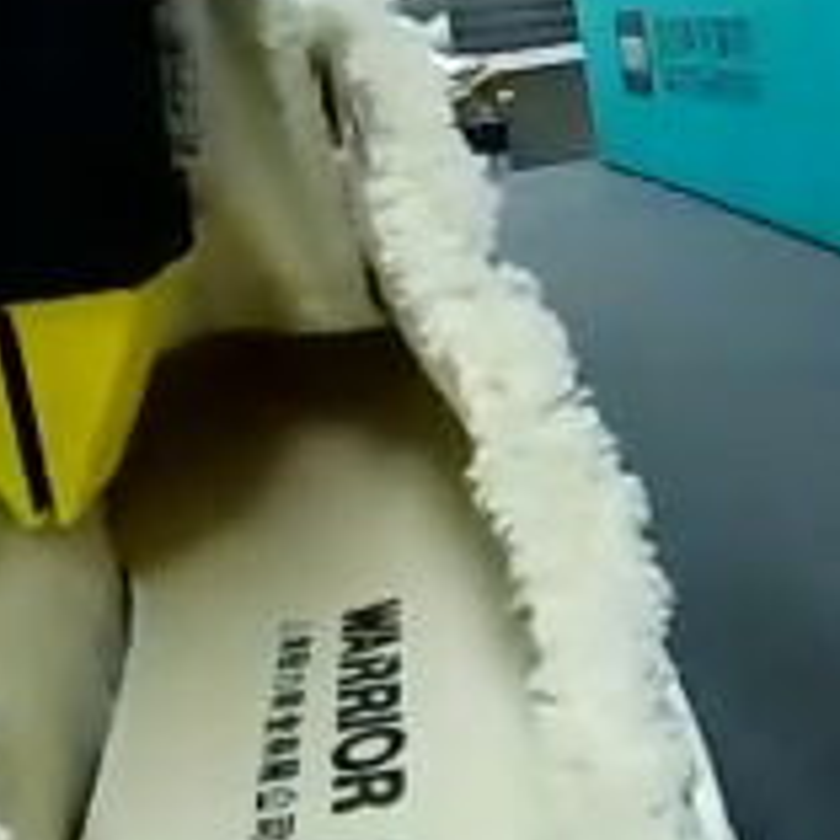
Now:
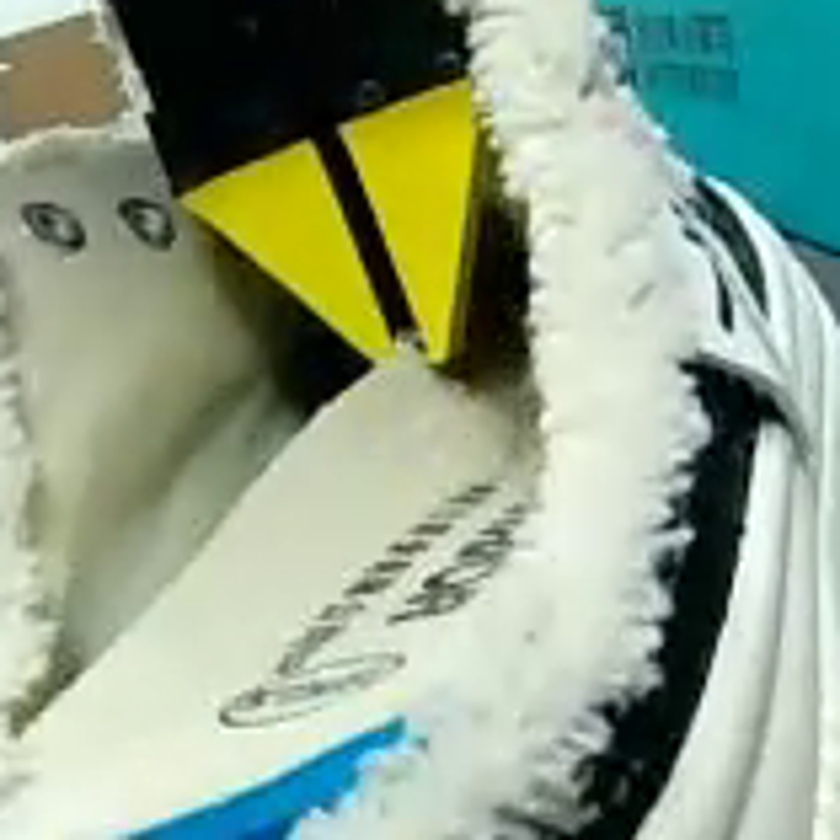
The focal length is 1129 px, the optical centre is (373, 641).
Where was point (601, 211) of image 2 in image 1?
moved
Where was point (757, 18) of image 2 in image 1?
[776, 22]
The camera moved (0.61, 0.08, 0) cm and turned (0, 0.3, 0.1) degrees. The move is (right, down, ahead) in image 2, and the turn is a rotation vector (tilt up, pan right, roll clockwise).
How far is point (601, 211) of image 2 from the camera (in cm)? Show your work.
Match in image 1: it moved, so can't triangulate
Depth ≈ 8.8 cm
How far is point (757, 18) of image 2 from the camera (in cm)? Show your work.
Match in image 1: (776, 22)
Lens distortion: too large to triangulate
Depth ≈ 37.2 cm
